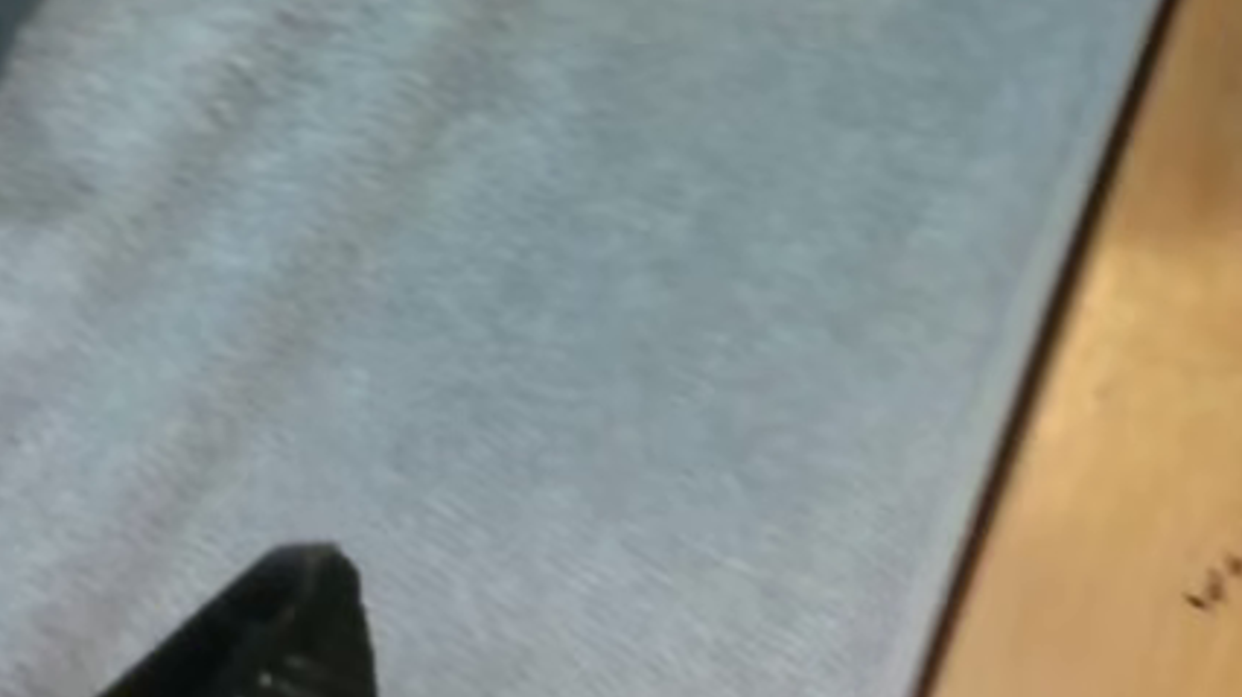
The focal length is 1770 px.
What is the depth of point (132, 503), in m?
0.298
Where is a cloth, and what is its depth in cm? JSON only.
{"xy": [532, 176], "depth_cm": 34.7}
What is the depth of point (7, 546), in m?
0.288
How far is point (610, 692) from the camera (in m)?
0.320
